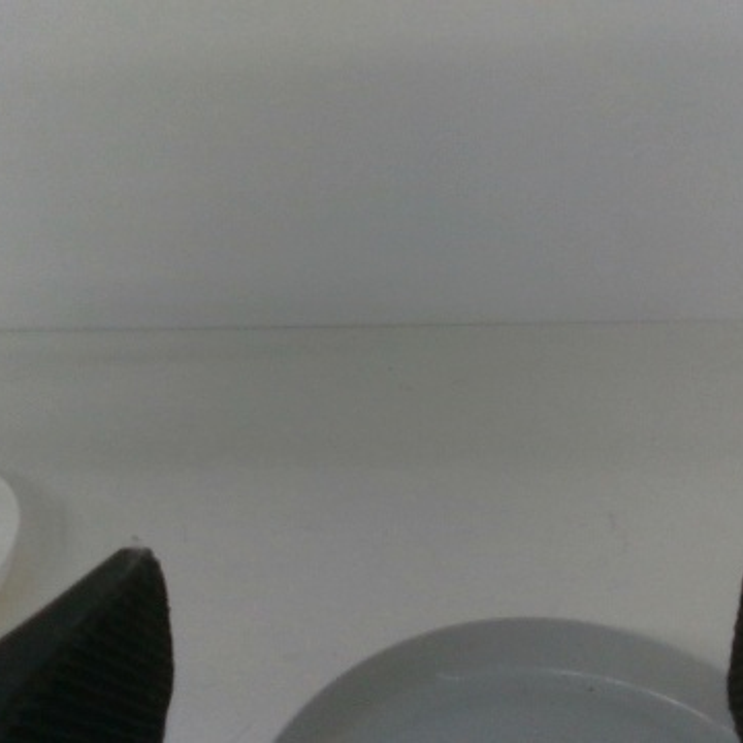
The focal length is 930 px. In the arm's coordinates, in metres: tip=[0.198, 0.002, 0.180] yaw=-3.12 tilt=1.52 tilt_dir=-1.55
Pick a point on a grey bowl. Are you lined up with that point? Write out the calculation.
Grey bowl: pixel (508, 692)
Going straight down, the gripper lands: below the picture
Gap right in the picture ≈ 0.024 m
Gap up in the picture ≈ 0.173 m
Picture right, in the arm's axes = (cos(yaw), sin(yaw)) = (cos(-3.12), sin(-3.12)) = (-1.000, -0.022)
Picture up, in the arm's axes = (-sin(yaw), cos(yaw)) = (0.022, -1.000)
Move = gap right × picture right + gap up × picture up = 0.024 × (-1.000, -0.022) + 0.173 × (0.022, -1.000) = (-0.020, -0.174) m
Target = tip + move = (0.198, 0.002) + (-0.020, -0.174) = (0.178, -0.172) m
Length of the move = √((-0.020)² + (-0.174)²) = 0.175 m
Lined up (within 0.02 m)? 0.175 ≥ 0.02, so no
